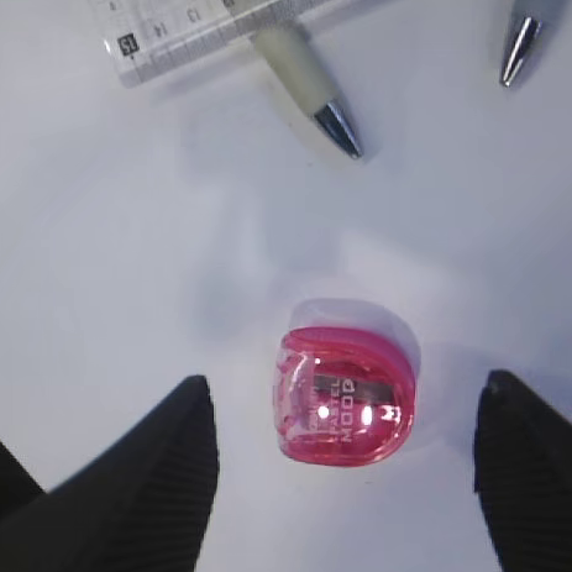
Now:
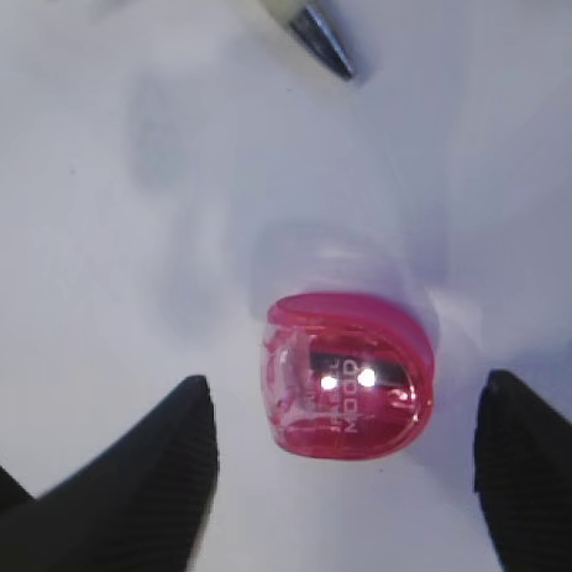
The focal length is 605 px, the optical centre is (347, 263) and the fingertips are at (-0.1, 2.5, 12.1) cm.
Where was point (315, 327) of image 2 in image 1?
[320, 352]
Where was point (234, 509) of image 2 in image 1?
[239, 512]
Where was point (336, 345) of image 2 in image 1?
[337, 369]
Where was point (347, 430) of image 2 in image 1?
[343, 439]
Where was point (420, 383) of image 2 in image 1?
[405, 402]
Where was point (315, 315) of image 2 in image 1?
[321, 342]
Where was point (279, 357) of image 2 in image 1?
[289, 379]
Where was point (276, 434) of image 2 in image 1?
[282, 443]
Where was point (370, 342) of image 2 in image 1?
[364, 368]
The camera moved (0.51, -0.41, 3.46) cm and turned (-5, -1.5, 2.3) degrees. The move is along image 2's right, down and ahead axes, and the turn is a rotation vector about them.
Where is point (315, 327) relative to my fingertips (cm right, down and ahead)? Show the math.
In image 1: (320, 352)
Lens distortion: small
Corrected for the turn = (320, 352) rotated by (5, 1.5, -2.3) degrees = (339, 299)
Parallax in y = 299 - 327 = -28 px
Pixels from centre = 299 - 263 = 36 px
Depth = (focal length * move down - pixels from centre * move ahead) / parallax = (605 * (-0.41) - 36 * 3.46) / (-28) = (-248.05 - 124.56) / (-28) = -372.61 / (-28) = 13.3 cm
Right of the camera = (x - centre x) * depth / focal length = (315 - 347) * 13.3 / 605 = -0.7 cm
Down from the camera = (y - centre y) * depth / focal length = (327 - 263) * 13.3 / 605 = 1.4 cm
Offset = (right, down, depth) - fingertips = (-0.7, 1.4, 13.3) - (-0.1, 2.5, 12.1) = (-0.6, -1.1, 1.2) cm
Between the fingers? no
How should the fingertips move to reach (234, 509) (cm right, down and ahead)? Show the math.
In image 1: (239, 512)
Lens distortion: small
Corrected for the turn = (239, 512) rotated by (5, 1.5, -2.3) degrees = (267, 455)
Parallax in y = 455 - 509 = -54 px
Pixels from centre = 455 - 263 = 192 px
Depth = (focal length * move down - pixels from centre * move ahead) / parallax = (605 * (-0.41) - 192 * 3.46) / (-54) = (-248.05 - 664.32) / (-54) = -912.37 / (-54) = 16.9 cm
Right of the camera = (x - centre x) * depth / focal length = (234 - 347) * 16.9 / 605 = -3.2 cm
Down from the camera = (y - centre y) * depth / focal length = (509 - 263) * 16.9 / 605 = 6.9 cm
Offset = (right, down, depth) - fingertips = (-3.2, 6.9, 16.9) - (-0.1, 2.5, 12.1) = (-3.1, 4.4, 4.8) cm
Between the fingers? no
